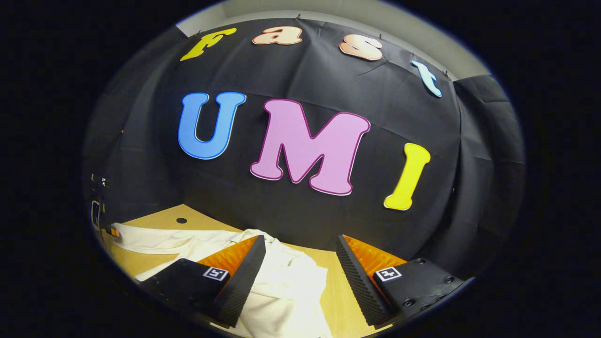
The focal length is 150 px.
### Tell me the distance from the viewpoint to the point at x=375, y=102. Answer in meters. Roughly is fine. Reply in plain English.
Seen from the camera, the point at x=375, y=102 lies at a depth of 0.43 m.

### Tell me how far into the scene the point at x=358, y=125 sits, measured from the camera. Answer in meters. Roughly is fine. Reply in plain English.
Seen from the camera, the point at x=358, y=125 lies at a depth of 0.44 m.

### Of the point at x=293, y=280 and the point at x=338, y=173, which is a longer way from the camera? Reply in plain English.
Between the point at x=293, y=280 and the point at x=338, y=173, the object deeper in the scene is the point at x=338, y=173.

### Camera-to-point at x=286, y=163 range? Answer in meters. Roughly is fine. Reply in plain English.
The point at x=286, y=163 lies at roughly 0.47 m from the camera.

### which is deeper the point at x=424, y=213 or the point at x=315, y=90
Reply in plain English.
Of the point at x=424, y=213 and the point at x=315, y=90, the more remote from the camera is the point at x=424, y=213.

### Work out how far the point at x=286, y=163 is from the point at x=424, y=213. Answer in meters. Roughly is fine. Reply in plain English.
The point at x=286, y=163 and the point at x=424, y=213 are 0.68 m apart.

